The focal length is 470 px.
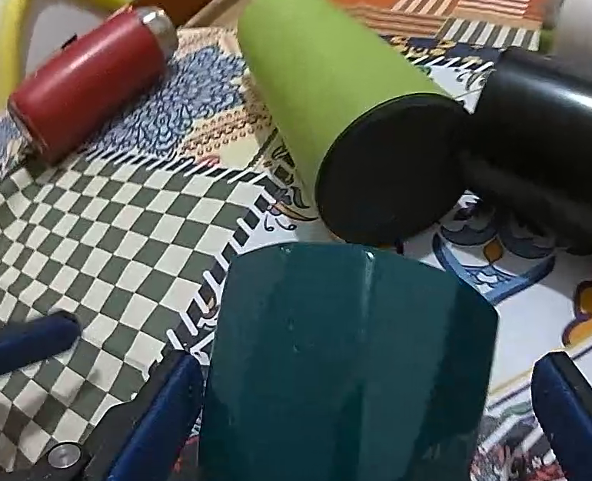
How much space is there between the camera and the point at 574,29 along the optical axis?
154 millimetres

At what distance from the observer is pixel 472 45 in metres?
0.265

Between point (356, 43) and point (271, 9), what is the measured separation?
7.5cm

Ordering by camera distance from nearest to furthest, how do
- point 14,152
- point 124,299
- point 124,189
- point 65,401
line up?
point 65,401
point 124,299
point 124,189
point 14,152

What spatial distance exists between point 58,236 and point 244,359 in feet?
0.616

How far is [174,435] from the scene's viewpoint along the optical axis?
100 mm

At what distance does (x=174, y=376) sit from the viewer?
105mm

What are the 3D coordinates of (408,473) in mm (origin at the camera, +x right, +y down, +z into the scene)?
(22, 48, 87)

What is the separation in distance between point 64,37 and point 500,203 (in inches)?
54.77

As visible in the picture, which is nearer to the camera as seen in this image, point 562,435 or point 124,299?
point 562,435

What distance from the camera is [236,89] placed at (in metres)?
0.290

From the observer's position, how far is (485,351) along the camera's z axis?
4.06 inches

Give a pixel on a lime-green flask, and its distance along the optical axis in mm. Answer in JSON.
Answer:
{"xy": [348, 111], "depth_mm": 145}

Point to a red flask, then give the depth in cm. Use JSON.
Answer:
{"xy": [94, 88], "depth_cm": 27.8}

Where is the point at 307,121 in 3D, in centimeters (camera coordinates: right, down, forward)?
(0.3, -4.1, 16.3)

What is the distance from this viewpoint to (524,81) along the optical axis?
0.135 meters

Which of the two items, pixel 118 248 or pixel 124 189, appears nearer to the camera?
pixel 118 248

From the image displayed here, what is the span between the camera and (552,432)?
0.091 metres

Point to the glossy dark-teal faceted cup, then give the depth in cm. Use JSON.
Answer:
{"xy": [337, 458], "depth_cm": 8.5}

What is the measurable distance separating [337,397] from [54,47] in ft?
4.647
